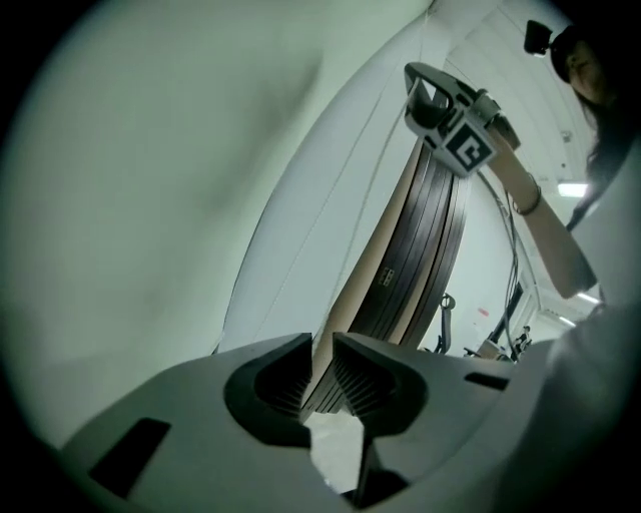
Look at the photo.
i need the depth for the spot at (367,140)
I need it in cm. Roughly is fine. Approximately 33 cm.
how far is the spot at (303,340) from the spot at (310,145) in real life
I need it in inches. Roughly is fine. Approximately 16 in.
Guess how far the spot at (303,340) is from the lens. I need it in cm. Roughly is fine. Approximately 9 cm.
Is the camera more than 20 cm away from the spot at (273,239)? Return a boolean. True
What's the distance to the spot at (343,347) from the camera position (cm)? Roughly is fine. Approximately 9 cm.
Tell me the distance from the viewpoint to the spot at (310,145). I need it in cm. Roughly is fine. Approximately 32 cm.
